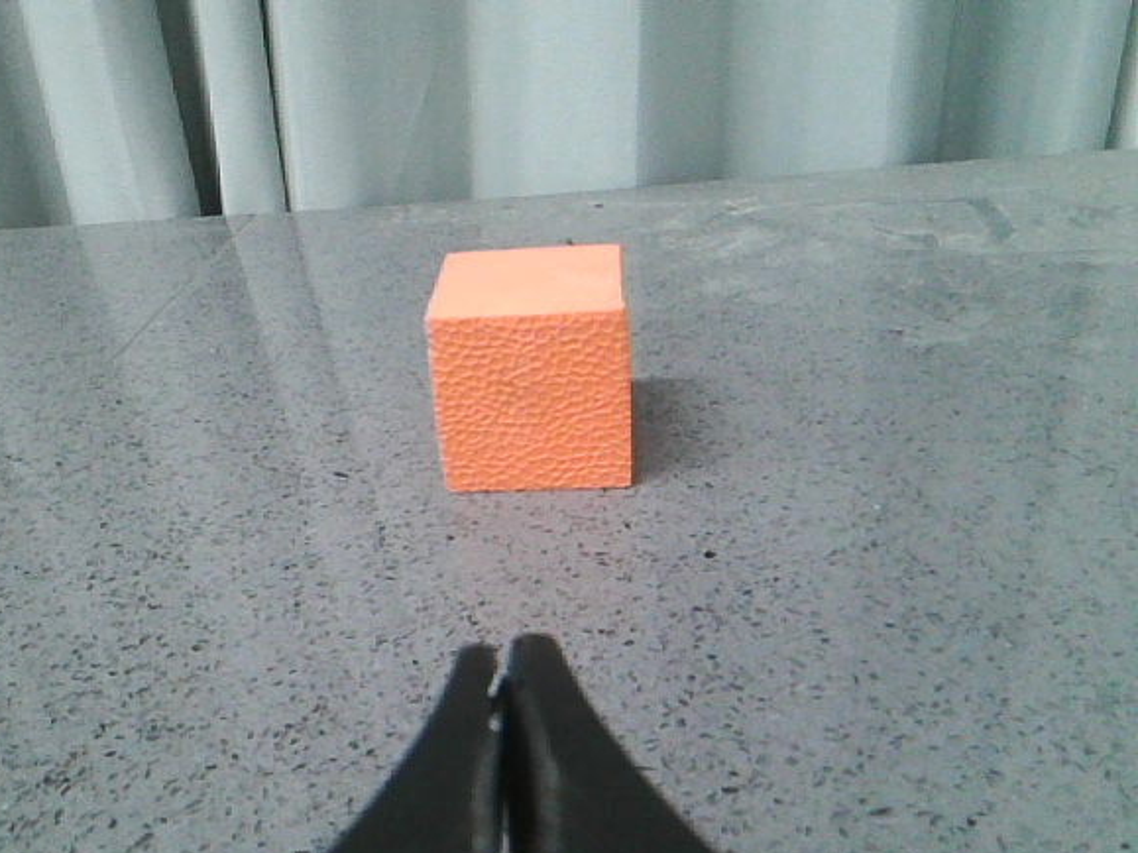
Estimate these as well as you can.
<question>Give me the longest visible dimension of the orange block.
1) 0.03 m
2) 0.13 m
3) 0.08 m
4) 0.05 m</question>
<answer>3</answer>
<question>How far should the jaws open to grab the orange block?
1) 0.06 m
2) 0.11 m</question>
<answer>1</answer>
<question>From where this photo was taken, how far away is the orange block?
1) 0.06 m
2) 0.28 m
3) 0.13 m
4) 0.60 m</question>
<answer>2</answer>
